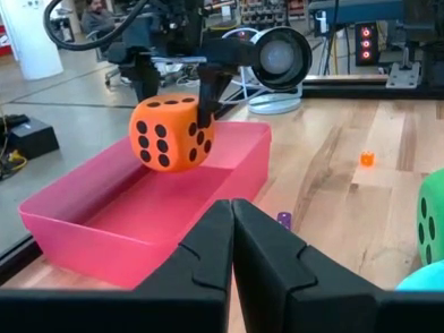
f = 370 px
Question: Planning a pinch grasp: is the orange die located at (170, 133) narrower than the 8 cm finger gap? Yes or no?
Answer: No.

Question: What's the camera depth reading for the orange die located at (170, 133)?
Answer: 40.9 cm.

